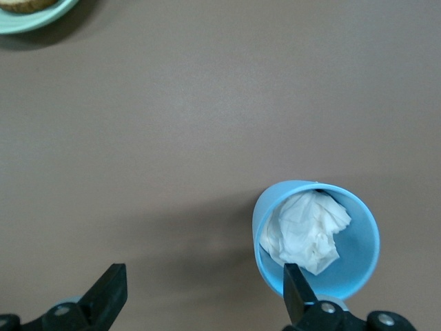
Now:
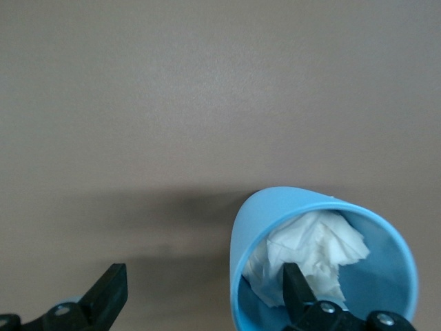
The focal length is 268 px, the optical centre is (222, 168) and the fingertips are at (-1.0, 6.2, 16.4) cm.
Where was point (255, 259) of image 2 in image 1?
[271, 235]
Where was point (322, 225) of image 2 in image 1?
[317, 205]
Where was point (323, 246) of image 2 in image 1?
[321, 221]
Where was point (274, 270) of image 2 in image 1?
[287, 240]
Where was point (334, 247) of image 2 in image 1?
[328, 220]
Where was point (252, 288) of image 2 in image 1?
[272, 257]
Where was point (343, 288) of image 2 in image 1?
[338, 249]
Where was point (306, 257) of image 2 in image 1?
[309, 229]
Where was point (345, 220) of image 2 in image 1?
[332, 198]
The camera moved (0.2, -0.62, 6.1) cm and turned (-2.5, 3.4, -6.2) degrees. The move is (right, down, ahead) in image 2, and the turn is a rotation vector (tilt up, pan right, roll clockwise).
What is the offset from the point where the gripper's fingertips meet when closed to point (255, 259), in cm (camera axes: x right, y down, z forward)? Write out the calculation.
In image 1: (271, 235)
Lens distortion: small
Without the rotation = (271, 235) rotated by (2.5, -3.4, 6.2) degrees = (248, 226)
Shift in y = 226 - 259 = -33 px
Pixels from centre = 226 - 168 = 58 px
Depth = (focal length · move down - pixels from centre · move ahead) / shift = (268 · (-0.62) - 58 · 6.1) / (-33) = (-166.16 - 353.8) / (-33) = -519.96 / (-33) = 15.8 cm
Right of the camera = (x - centre x) · depth / focal length = (255 - 222) · 15.8 / 268 = 1.9 cm
Down from the camera = (y - centre y) · depth / focal length = (259 - 168) · 15.8 / 268 = 5.4 cm
From the fingertips = (right, down, depth) - fingertips = (1.9, 5.4, 15.8) - (-1.0, 6.2, 16.4) = (2.9, -0.8, -0.6) cm
Between the fingers? maybe
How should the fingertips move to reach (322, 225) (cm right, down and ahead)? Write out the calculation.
In image 1: (317, 205)
Lens distortion: small
Without the rotation = (317, 205) rotated by (2.5, -3.4, 6.2) degrees = (295, 202)
Shift in x = 295 - 322 = -27 px
Pixels from centre = 295 - 222 = 73 px
Depth = (focal length · move right - pixels from centre · move ahead) / shift = (268 · 0.2 - 73 · 6.1) / (-27) = (53.6 - 445.3) / (-27) = -391.7 / (-27) = 14.5 cm
Right of the camera = (x - centre x) · depth / focal length = (322 - 222) · 14.5 / 268 = 5.4 cm
Down from the camera = (y - centre y) · depth / focal length = (225 - 168) · 14.5 / 268 = 3.1 cm
From the fingertips = (right, down, depth) - fingertips = (5.4, 3.1, 14.5) - (-1.0, 6.2, 16.4) = (6.4, -3.1, -1.9) cm
Between the fingers? no
